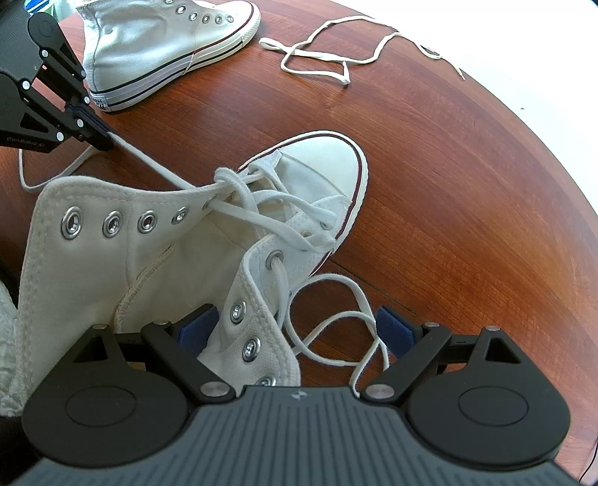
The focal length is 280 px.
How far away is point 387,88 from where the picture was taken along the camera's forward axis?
30.2 cm

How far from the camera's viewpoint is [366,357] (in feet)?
0.59

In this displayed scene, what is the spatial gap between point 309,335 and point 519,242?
281mm

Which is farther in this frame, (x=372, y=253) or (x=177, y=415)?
(x=372, y=253)

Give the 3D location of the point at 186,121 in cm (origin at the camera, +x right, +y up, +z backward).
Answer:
(-10.3, 11.5, -23.2)

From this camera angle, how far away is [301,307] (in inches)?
7.59

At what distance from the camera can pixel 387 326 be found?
0.12 metres

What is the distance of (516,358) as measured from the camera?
0.06 m

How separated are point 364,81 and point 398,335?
309 mm

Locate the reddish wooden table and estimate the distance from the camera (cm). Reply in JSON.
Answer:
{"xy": [467, 187], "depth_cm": 26.8}

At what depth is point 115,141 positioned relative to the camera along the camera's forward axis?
0.20m

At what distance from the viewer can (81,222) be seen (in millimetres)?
63

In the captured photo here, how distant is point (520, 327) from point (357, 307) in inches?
8.09

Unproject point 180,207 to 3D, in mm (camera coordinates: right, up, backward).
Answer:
(-47, 15, -108)

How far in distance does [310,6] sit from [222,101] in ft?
1.06

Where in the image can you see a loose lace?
(336, 60)

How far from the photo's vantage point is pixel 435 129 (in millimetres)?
292

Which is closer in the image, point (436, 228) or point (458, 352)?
point (458, 352)

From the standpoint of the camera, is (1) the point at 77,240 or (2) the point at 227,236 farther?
(2) the point at 227,236
